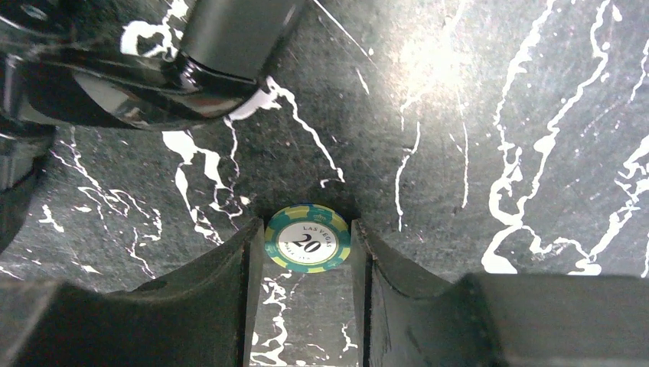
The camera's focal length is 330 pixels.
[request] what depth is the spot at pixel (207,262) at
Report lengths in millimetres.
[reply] 93 millimetres
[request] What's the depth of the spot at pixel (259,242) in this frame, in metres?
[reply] 0.138 metres
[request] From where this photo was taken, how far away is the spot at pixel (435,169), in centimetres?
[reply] 13.4 centimetres
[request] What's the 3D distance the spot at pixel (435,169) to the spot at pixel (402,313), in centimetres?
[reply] 8.5 centimetres
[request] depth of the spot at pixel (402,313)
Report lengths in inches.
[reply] 2.4 inches
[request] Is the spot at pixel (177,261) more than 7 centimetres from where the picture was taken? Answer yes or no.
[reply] yes
